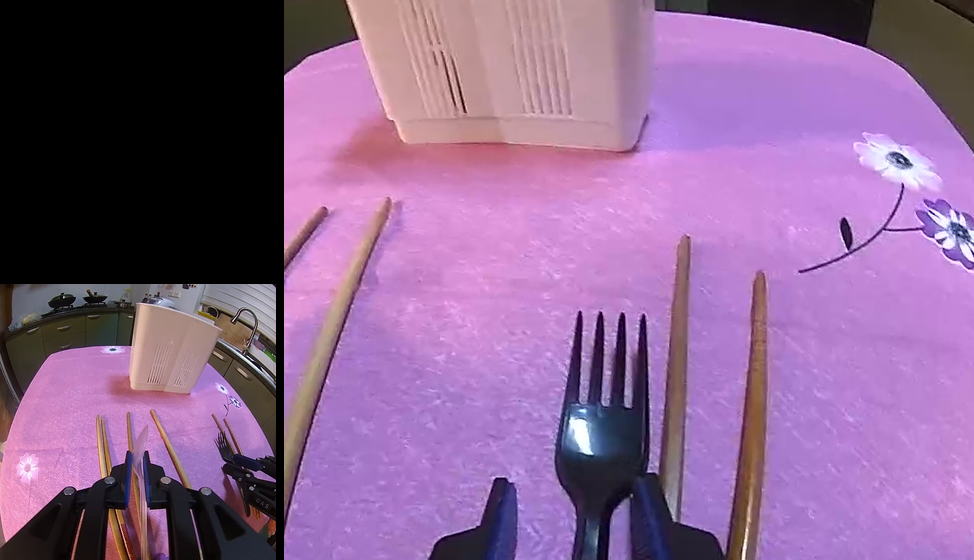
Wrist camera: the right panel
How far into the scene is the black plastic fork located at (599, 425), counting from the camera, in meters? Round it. 0.13 m
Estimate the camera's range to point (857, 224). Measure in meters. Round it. 0.20 m
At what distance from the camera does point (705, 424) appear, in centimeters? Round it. 14 cm
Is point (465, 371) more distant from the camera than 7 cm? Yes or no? Yes
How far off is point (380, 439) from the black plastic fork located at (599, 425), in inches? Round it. 3 in
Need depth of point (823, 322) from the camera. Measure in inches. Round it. 6 in
